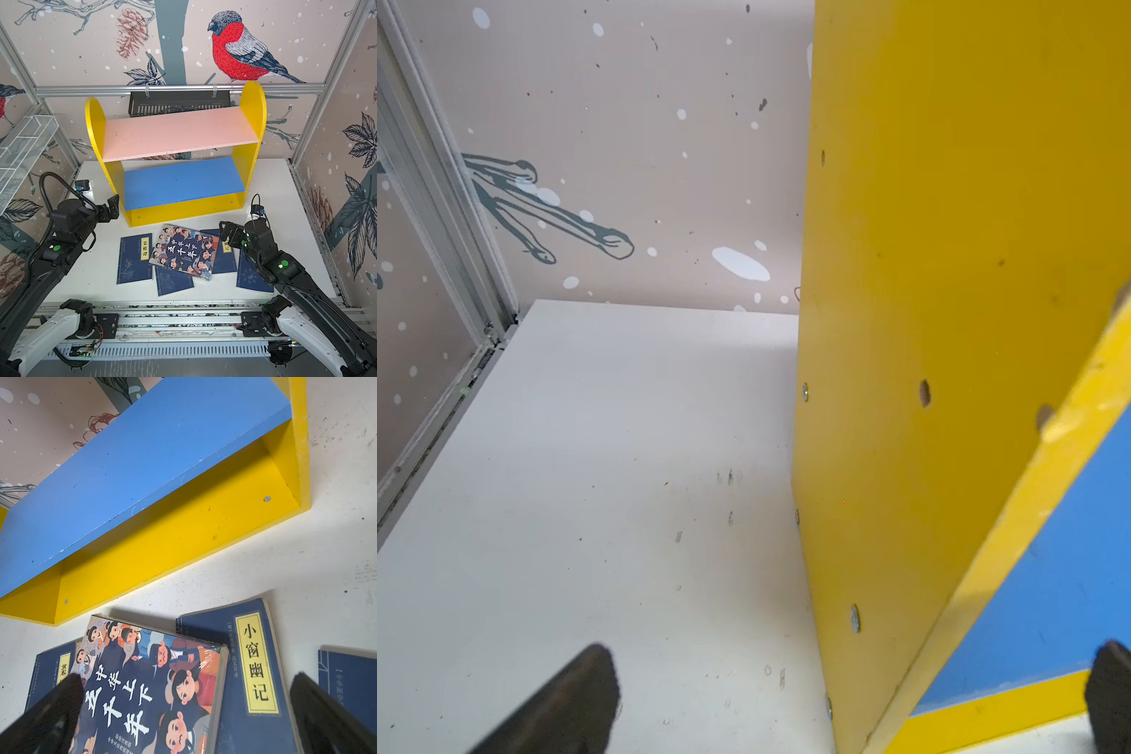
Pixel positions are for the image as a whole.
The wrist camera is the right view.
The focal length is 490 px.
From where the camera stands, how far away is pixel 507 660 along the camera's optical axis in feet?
1.124

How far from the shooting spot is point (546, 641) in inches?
13.72

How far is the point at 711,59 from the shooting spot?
1.444ft

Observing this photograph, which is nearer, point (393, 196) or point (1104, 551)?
point (1104, 551)

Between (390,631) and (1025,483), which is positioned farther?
(390,631)

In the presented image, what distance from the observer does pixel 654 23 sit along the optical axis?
43.0 centimetres

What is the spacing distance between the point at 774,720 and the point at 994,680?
0.166 metres

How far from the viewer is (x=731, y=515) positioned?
401 mm

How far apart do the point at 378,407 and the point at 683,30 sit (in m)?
0.401

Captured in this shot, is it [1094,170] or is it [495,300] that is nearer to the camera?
[1094,170]

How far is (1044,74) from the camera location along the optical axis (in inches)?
2.48

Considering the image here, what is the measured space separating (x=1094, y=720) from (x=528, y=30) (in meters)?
0.545

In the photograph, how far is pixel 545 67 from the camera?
463 millimetres

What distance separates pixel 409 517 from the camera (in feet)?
1.376

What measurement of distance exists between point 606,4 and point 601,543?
396 mm

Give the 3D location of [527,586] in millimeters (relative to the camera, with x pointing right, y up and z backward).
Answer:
(-152, -136, -375)

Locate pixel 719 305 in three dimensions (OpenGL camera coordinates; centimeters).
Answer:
(-3.5, 7.8, -59.7)

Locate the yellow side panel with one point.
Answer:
(909, 264)
